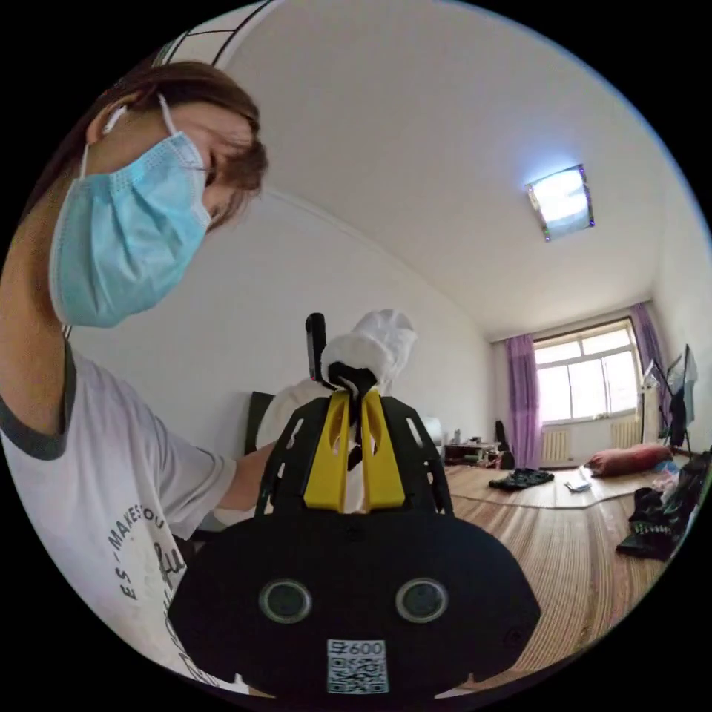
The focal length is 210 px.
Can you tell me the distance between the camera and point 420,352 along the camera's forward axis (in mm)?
3906

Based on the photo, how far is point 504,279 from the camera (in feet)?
12.486

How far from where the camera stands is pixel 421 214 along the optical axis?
2.825m

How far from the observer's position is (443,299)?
479.3 cm

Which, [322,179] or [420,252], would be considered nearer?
[322,179]

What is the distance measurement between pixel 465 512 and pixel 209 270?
3.546 m

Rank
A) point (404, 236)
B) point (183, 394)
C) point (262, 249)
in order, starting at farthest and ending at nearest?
point (404, 236) > point (262, 249) > point (183, 394)

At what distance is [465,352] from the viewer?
5.077 metres

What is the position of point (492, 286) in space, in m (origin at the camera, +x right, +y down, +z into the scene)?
(3.155, -1.828, 4.111)

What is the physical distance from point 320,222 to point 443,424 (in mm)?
4415

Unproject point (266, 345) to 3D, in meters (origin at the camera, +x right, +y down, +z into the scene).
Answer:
(-1.052, -0.228, 2.338)

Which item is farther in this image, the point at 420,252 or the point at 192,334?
the point at 420,252

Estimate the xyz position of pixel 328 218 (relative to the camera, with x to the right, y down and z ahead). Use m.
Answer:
(-0.462, -2.470, 3.032)

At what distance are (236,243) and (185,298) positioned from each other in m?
0.983

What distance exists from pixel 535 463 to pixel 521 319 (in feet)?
13.910

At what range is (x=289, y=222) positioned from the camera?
2.670 metres

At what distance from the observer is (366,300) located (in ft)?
10.844

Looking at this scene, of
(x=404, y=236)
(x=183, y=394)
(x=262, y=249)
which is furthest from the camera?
(x=404, y=236)

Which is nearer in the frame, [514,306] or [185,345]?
[185,345]

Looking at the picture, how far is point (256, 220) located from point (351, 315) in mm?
2007

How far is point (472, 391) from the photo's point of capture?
5.014 meters

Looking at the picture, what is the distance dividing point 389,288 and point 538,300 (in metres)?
4.088

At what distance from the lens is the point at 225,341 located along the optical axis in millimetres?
2073
